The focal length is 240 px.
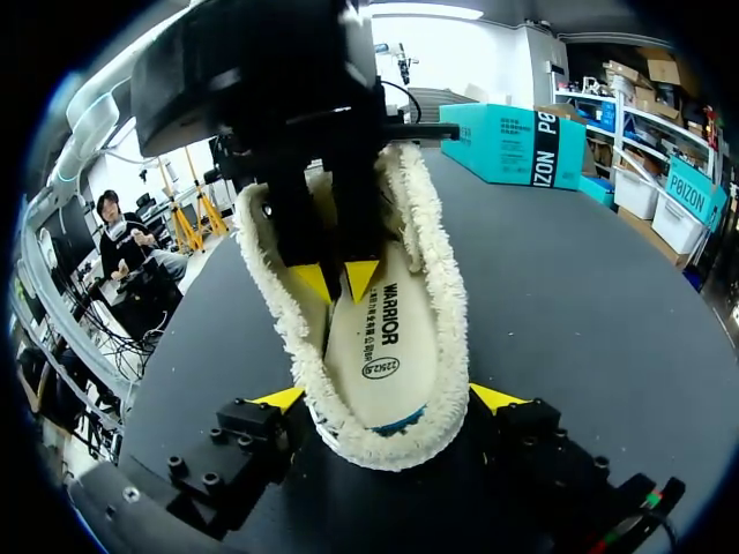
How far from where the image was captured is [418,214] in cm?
9.4

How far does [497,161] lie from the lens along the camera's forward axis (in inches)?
13.06

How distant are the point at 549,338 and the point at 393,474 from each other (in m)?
0.125

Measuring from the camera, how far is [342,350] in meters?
0.116

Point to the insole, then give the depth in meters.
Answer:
(381, 346), 0.110 meters

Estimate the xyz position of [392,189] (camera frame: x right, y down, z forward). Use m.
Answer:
(0.003, -0.048, 0.106)

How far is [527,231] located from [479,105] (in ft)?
0.802

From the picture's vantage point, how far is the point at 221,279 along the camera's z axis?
229 millimetres

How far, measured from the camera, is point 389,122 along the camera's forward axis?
8.9 cm

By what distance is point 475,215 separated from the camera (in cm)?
27.1

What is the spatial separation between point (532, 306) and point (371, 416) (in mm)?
138

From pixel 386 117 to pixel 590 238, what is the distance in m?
0.292

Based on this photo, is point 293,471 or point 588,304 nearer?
point 293,471

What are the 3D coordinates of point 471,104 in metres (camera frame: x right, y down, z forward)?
(0.153, -0.337, 0.313)

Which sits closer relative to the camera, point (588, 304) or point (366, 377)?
point (366, 377)

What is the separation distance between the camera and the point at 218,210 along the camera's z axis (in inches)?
114.77

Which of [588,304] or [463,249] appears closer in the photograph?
[588,304]

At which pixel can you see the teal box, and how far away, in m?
(508, 139), 0.302 m

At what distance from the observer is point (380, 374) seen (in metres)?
0.099
